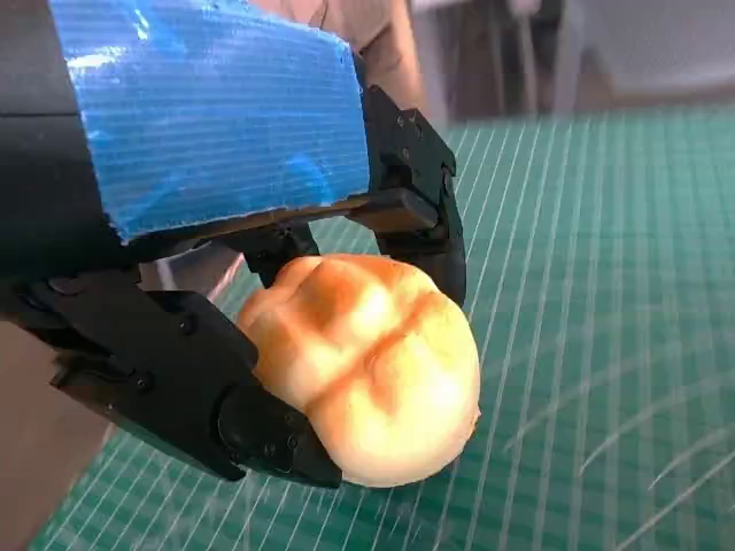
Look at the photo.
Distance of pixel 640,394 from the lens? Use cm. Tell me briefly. The depth is 16.1 centimeters.
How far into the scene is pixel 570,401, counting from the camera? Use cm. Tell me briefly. Maybe 16.6 centimeters.
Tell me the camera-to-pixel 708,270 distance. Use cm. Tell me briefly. It's 19.1 centimeters away.
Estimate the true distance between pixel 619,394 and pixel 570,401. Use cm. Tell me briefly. My estimate is 1.7 centimeters.
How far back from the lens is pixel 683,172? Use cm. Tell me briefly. Its depth is about 23.9 centimeters.
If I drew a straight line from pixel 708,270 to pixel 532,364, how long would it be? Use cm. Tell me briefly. About 8.9 centimeters, straight-line.
